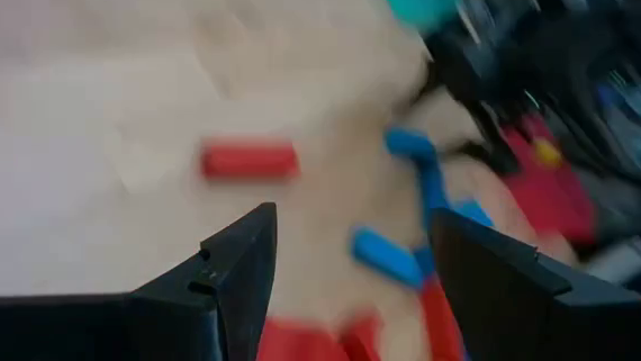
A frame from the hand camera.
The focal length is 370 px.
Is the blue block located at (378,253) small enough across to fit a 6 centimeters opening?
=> Yes
